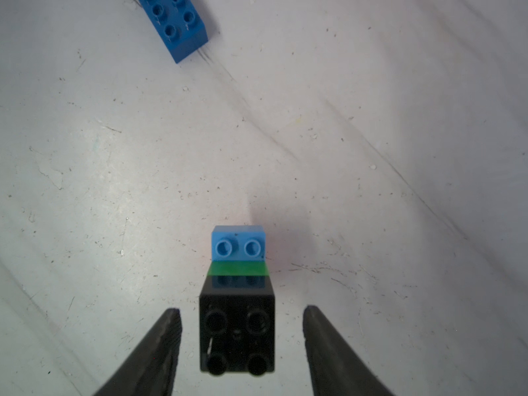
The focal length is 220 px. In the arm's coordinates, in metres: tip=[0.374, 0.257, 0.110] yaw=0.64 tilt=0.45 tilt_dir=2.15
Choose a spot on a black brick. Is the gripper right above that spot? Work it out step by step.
Black brick: pixel (236, 328)
Going straight down, the gripper lands at: (240, 320)
Offset right in the image ≈ -0.002 m
Offset up in the image ≈ -0.002 m
Image right, in the arm's axes = (cos(yaw), sin(yaw)) = (cos(0.64), sin(0.64)) = (0.802, 0.597)
Image up, in the arm's axes = (-sin(yaw), cos(yaw)) = (-0.597, 0.802)
Move = offset right · image right + offset up · image up = -0.002 · (0.802, 0.597) + (-0.002) · (-0.597, 0.802) = (0.000, -0.003) m
New position = tip + move = (0.374, 0.257) + (0.000, -0.003) = (0.374, 0.254) m
Distance to move = √(0.000² + (-0.003)²) = 0.003 m
Lined up (within 0.02 m)? 0.003 < 0.02, so yes
